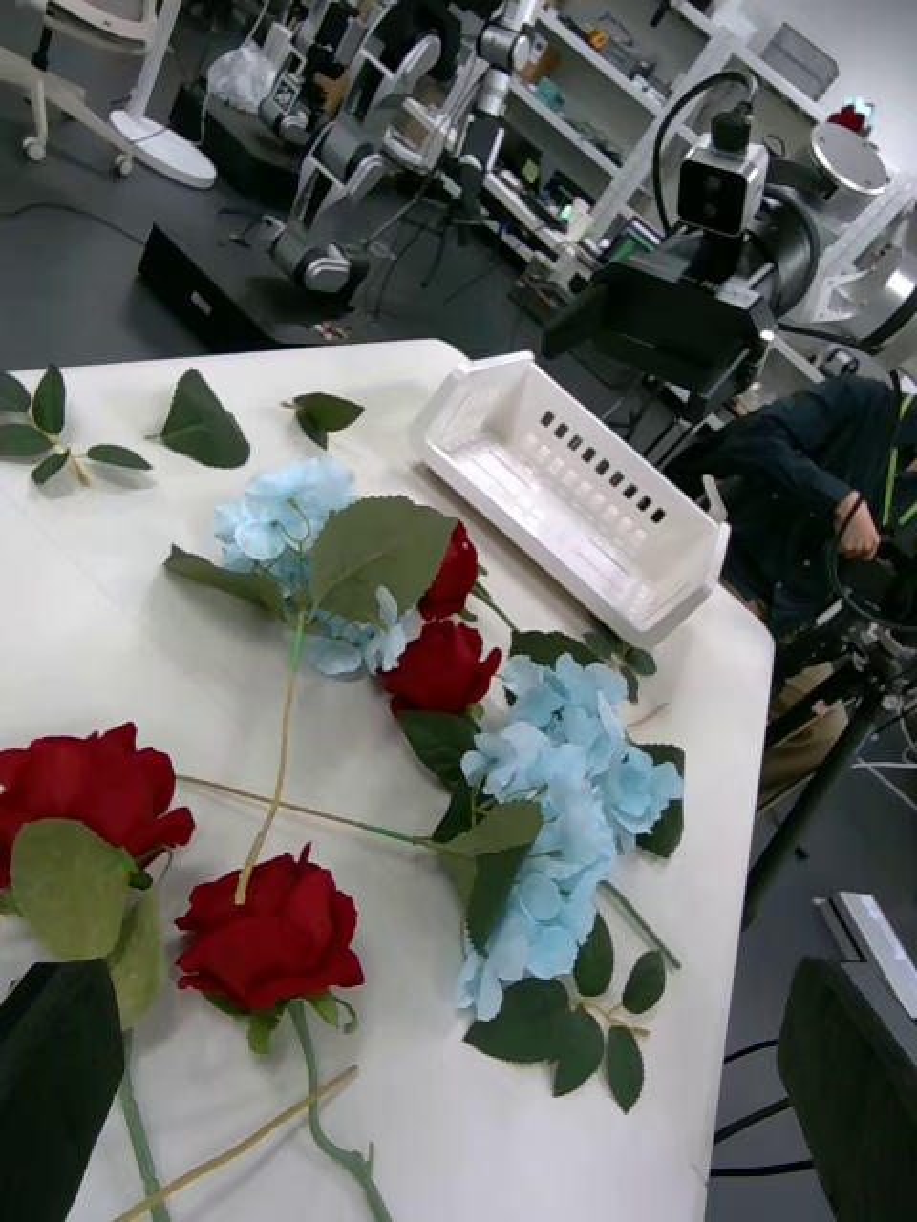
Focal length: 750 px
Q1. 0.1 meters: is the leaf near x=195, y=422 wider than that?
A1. Nope

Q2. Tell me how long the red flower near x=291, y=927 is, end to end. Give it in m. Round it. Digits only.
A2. 0.08

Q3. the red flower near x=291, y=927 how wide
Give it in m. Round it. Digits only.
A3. 0.05

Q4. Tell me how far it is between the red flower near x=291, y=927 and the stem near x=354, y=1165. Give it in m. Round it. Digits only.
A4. 0.11

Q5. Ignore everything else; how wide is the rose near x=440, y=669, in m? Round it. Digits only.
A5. 0.07

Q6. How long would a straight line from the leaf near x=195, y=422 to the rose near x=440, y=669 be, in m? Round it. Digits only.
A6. 0.31

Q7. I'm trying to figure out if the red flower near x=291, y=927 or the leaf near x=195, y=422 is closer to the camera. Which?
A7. red flower

